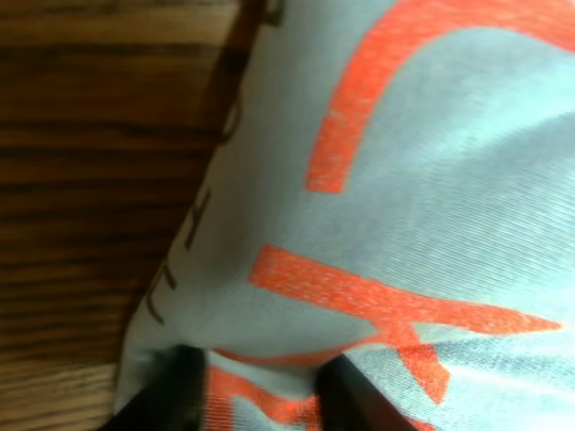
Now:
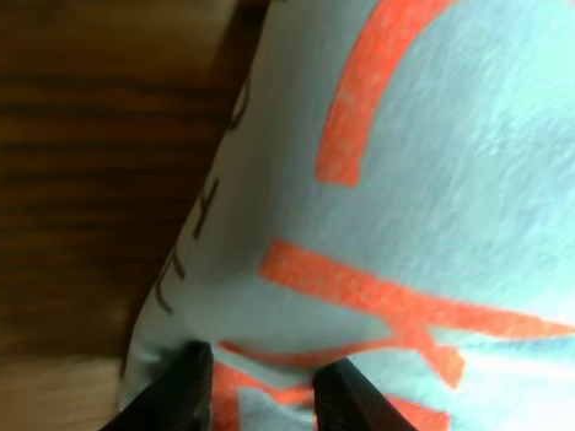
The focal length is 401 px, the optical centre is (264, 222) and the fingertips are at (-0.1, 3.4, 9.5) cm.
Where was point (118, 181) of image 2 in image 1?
[110, 214]
